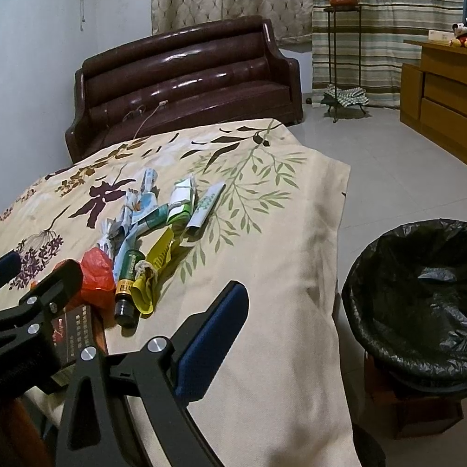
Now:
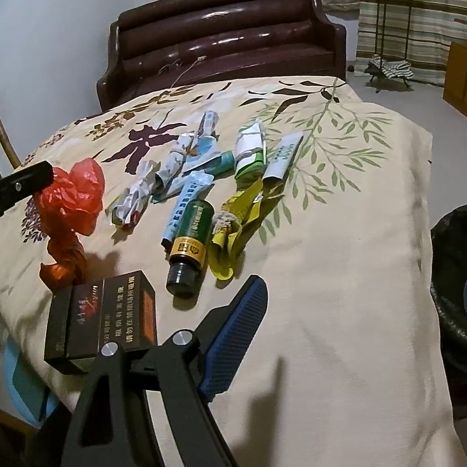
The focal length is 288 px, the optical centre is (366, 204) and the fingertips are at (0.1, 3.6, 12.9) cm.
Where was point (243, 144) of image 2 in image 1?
[175, 197]
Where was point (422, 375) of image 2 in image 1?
[308, 390]
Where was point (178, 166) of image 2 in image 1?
[129, 219]
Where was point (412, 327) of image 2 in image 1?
[293, 349]
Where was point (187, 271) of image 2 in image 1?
[128, 306]
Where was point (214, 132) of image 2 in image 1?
[154, 187]
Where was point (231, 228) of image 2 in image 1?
[147, 274]
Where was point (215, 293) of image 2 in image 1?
[147, 322]
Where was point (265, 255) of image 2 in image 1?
[183, 291]
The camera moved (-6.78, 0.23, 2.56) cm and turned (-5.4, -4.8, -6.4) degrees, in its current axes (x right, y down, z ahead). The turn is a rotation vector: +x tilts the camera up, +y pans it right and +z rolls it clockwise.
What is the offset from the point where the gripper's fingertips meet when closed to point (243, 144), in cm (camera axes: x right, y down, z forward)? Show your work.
Match in image 1: (175, 197)
Lens distortion: too large to triangulate
Depth by eye ≈ 23.8 cm
Right of the camera ≈ -11.1 cm
Down from the camera ≈ -5.4 cm
Offset = (right, down, depth) - fingertips = (-11.1, -5.4, 23.8) - (0.1, 3.6, 12.9) = (-11.2, -9.0, 10.9) cm
Between the fingers? no
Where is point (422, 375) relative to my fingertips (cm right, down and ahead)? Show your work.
Match in image 1: (308, 390)
Lens distortion: too large to triangulate
Depth by eye ≈ 13.9 cm
Right of the camera ≈ 3.2 cm
Down from the camera ≈ 9.7 cm
Offset = (right, down, depth) - fingertips = (3.2, 9.7, 13.9) - (0.1, 3.6, 12.9) = (3.1, 6.1, 1.0) cm
Between the fingers? no
